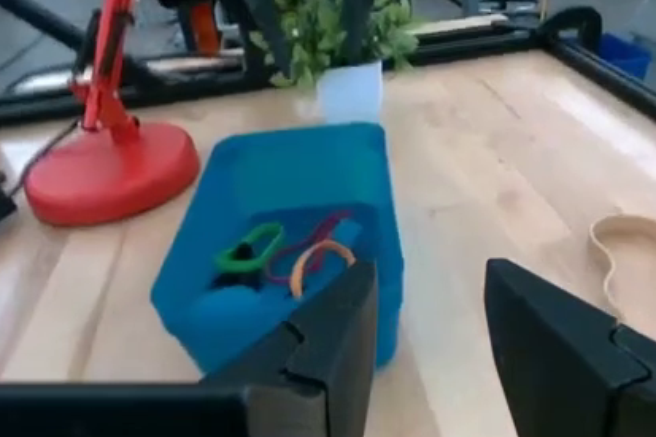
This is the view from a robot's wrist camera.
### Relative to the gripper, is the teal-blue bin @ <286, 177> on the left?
Yep

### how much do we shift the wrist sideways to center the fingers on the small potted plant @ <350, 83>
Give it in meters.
0.04 meters left

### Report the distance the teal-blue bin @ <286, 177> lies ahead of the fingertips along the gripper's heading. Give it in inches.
Around 12 inches

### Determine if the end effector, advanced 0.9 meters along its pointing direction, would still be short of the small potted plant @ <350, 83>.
Nope

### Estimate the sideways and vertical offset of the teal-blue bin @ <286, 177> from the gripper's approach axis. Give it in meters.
0.09 meters left and 0.08 meters down

